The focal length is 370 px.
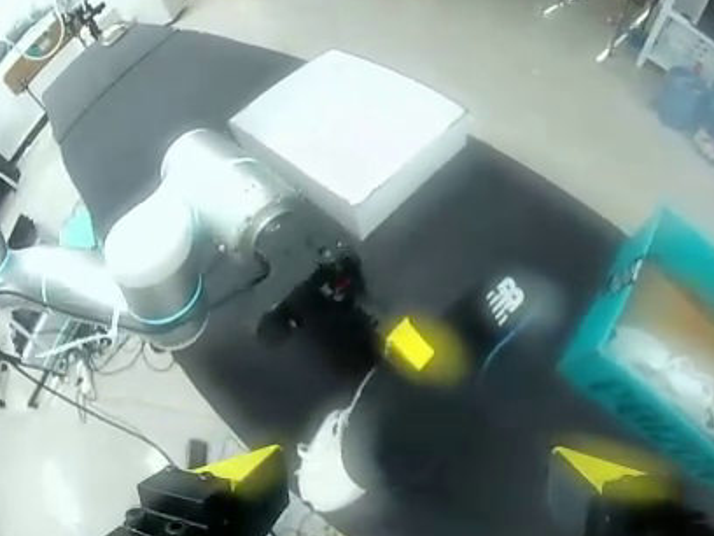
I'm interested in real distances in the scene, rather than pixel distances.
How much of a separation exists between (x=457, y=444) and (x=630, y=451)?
0.296 meters

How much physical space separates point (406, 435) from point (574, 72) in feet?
7.815

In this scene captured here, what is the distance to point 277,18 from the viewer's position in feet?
8.652

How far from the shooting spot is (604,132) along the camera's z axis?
1.601 meters

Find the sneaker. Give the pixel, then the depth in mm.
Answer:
[331, 459], 431 mm

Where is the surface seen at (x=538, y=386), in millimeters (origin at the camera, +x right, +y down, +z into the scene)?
(272, 176, 490)

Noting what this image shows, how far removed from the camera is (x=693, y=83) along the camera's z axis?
121.8 centimetres

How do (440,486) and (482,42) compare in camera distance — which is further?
(482,42)

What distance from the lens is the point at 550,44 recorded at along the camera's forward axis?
1970mm

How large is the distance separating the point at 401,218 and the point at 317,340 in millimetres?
254

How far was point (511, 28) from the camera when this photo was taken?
2.090 m

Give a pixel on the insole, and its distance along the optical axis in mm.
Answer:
[504,307], 326 mm

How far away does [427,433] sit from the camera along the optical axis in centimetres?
49.5

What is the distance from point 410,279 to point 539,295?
0.215 metres

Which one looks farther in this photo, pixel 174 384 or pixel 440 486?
pixel 174 384

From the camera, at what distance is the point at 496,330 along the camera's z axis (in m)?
0.311

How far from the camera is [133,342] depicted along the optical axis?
1544 mm

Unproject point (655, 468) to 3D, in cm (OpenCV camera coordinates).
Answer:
(47.8, 31.7, 38.7)

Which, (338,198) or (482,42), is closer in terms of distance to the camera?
(338,198)
